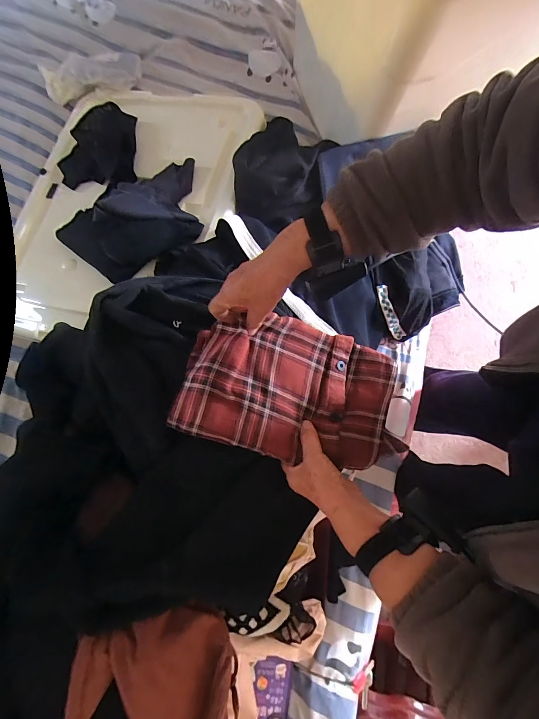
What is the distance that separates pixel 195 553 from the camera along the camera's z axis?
0.398m

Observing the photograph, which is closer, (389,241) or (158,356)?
(389,241)

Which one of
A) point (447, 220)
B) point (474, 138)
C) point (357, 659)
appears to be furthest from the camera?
point (357, 659)

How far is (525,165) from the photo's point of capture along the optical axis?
21.8 cm

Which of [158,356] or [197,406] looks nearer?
[197,406]

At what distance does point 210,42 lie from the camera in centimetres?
87.6

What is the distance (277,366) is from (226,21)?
1.074 metres

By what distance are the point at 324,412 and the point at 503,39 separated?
0.726m

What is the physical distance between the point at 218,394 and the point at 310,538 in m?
0.291

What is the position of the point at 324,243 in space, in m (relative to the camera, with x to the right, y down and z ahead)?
(0.058, -0.122, 0.332)

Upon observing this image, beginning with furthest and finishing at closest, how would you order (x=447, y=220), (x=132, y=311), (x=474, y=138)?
(x=132, y=311) → (x=447, y=220) → (x=474, y=138)

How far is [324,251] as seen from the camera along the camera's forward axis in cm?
33.8

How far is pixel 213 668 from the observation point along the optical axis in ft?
1.248

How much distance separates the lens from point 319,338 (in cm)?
47.2

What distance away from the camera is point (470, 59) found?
578 mm

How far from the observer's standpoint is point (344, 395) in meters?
0.447

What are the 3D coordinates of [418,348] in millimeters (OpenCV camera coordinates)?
(356, -27, 750)

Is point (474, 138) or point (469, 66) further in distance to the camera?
point (469, 66)

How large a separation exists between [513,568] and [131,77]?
1182 mm

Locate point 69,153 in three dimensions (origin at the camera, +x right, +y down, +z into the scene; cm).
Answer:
(-47.0, -48.3, 74.6)

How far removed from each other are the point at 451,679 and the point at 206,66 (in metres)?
1.265

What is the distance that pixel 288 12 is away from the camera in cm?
88.3

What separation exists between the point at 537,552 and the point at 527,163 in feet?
0.832
